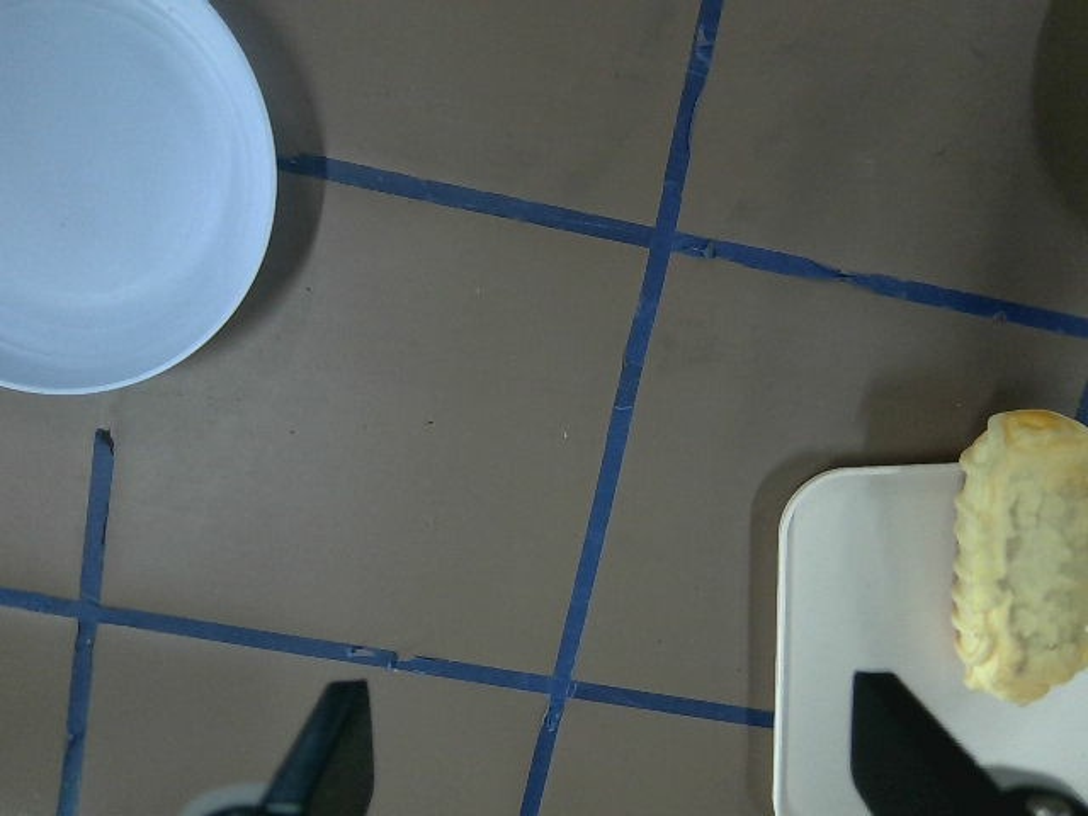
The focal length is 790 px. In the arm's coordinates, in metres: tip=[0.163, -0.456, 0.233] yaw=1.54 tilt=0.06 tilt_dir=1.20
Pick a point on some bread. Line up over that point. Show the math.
Bread: pixel (1022, 505)
Going straight down, the gripper lands at: (547, 462)
Error right in the picture: about 0.216 m
Error up in the picture: about -0.017 m
Picture right, in the arm's axes = (cos(yaw), sin(yaw)) = (cos(1.54), sin(1.54)) = (0.031, 1.000)
Picture up, in the arm's axes = (-sin(yaw), cos(yaw)) = (-1.000, 0.031)
Move = error right * picture right + error up * picture up = 0.216 * (0.031, 1.000) + (-0.017) * (-1.000, 0.031) = (0.024, 0.215) m
Target = tip + move = (0.163, -0.456) + (0.024, 0.215) = (0.187, -0.241) m
Distance to move = sqrt(0.024^2 + 0.215^2) = 0.216 m
Lined up before the move (within 0.02 m)? 0.216 >= 0.02, so no
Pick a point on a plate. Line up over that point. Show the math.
Plate: pixel (138, 179)
Going straight down, the gripper lands at: (547, 462)
Error right in the picture: about -0.185 m
Error up in the picture: about 0.140 m
Picture right, in the arm's axes = (cos(yaw), sin(yaw)) = (cos(1.54), sin(1.54)) = (0.031, 1.000)
Picture up, in the arm's axes = (-sin(yaw), cos(yaw)) = (-1.000, 0.031)
Move = error right * picture right + error up * picture up = -0.185 * (0.031, 1.000) + 0.140 * (-1.000, 0.031) = (-0.146, -0.181) m
Target = tip + move = (0.163, -0.456) + (-0.146, -0.181) = (0.017, -0.637) m
Distance to move = sqrt((-0.146)^2 + (-0.181)^2) = 0.233 m
Lined up before the move (within 0.02 m)? 0.233 >= 0.02, so no
